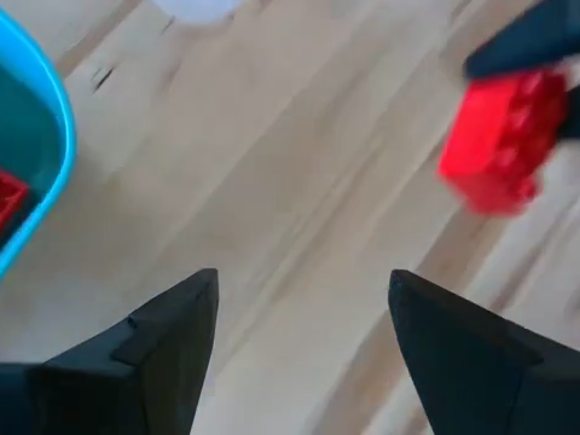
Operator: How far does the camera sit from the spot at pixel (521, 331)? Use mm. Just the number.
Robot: 73
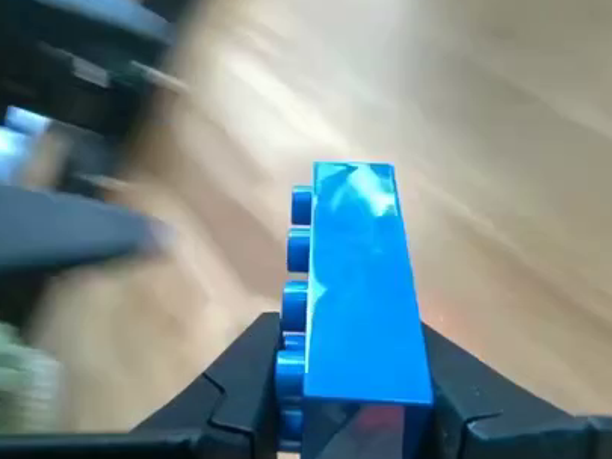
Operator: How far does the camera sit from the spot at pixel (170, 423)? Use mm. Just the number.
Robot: 59
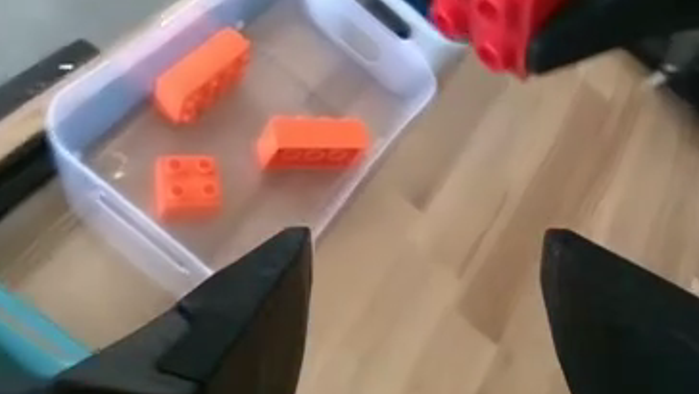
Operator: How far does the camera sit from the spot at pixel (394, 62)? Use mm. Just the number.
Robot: 447
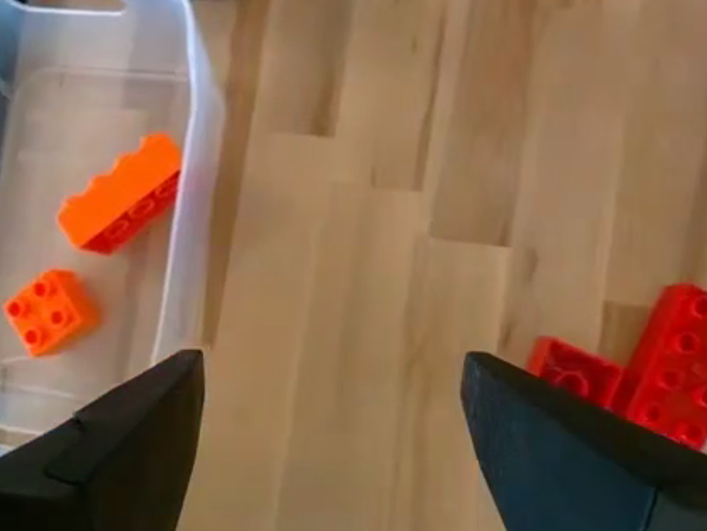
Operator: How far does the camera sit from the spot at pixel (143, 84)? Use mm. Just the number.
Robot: 280
